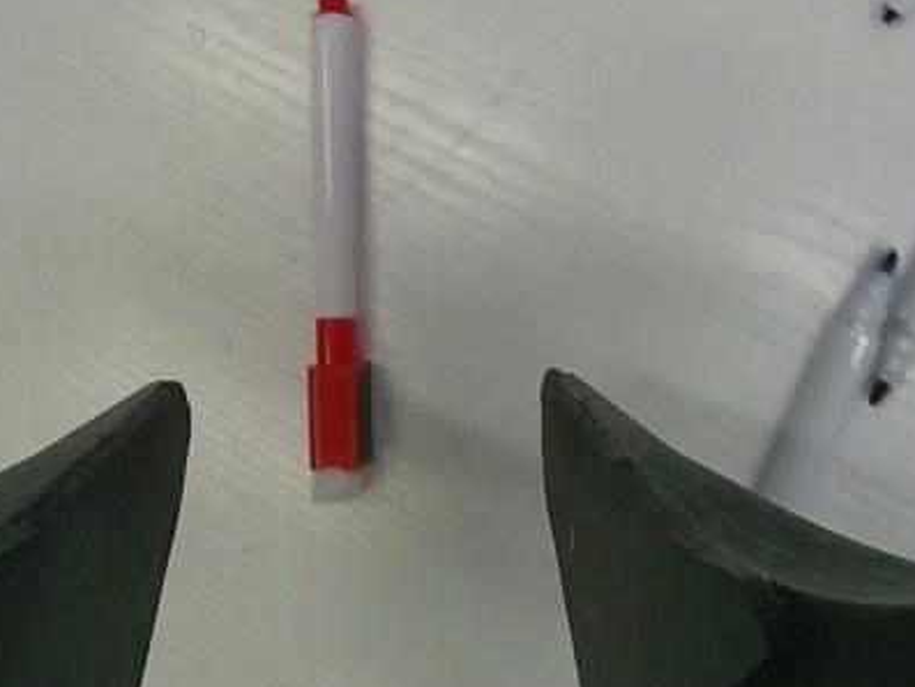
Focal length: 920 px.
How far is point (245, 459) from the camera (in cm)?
21.7
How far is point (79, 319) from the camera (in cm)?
22.6
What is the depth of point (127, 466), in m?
0.114
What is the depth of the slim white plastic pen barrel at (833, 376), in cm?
18.7
